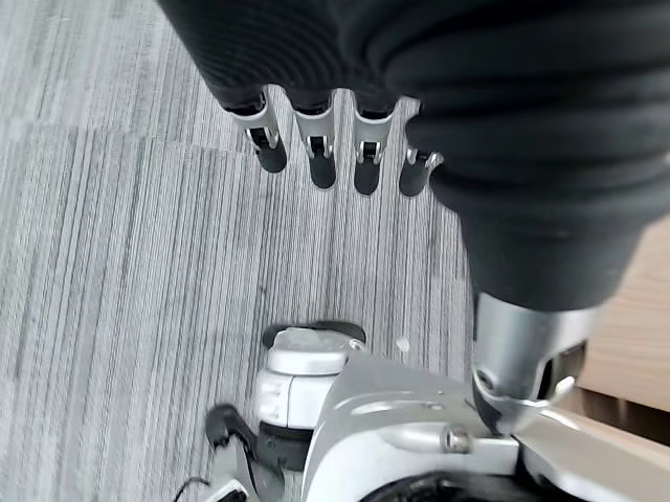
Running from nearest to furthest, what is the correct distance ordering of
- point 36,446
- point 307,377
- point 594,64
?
point 594,64 → point 307,377 → point 36,446

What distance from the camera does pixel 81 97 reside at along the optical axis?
1.849 ft

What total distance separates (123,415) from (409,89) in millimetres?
665

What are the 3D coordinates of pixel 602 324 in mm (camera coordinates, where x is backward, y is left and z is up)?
(-640, -511, -107)

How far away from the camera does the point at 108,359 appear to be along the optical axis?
1.764 feet

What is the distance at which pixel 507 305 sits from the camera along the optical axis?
7.1 centimetres

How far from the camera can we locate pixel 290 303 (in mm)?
595

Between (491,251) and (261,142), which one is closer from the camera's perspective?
(491,251)

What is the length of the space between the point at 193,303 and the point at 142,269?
103 millimetres

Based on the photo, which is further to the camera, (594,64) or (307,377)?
(307,377)

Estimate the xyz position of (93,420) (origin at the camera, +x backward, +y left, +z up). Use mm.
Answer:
(-528, 408, -247)

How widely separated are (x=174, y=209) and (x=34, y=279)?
0.246 meters

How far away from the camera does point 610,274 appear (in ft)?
0.202

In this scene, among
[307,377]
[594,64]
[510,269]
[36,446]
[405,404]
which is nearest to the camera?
[594,64]

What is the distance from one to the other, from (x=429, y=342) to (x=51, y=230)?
0.694 metres

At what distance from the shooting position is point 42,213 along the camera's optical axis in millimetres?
538

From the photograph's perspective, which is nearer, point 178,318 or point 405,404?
point 405,404

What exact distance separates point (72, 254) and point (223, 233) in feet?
0.799

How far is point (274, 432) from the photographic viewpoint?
296mm

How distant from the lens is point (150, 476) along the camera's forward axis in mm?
533

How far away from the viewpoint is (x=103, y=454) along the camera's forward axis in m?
0.526

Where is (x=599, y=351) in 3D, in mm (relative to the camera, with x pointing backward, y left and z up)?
(-633, -499, -159)

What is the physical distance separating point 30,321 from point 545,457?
0.711 metres
